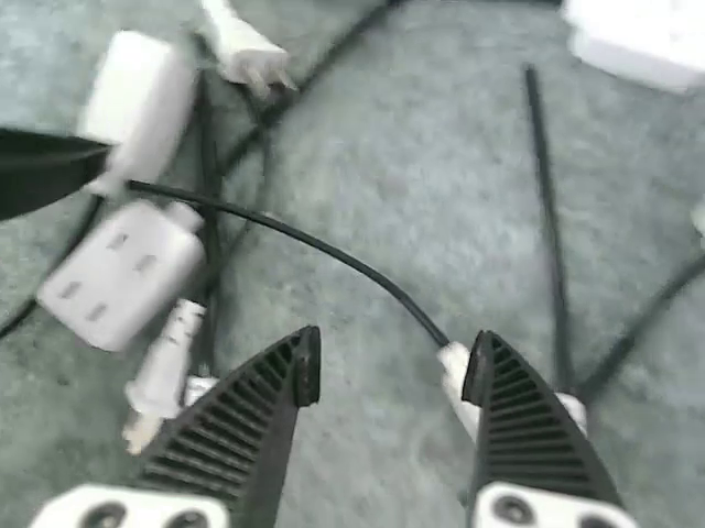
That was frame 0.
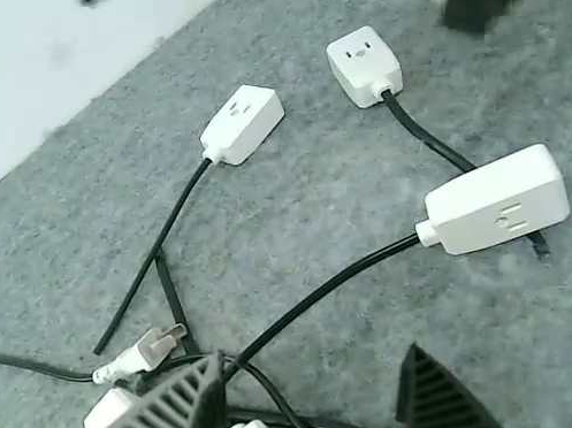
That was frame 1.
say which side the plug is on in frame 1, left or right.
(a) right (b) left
(a)
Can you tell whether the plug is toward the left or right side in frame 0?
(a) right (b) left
(b)
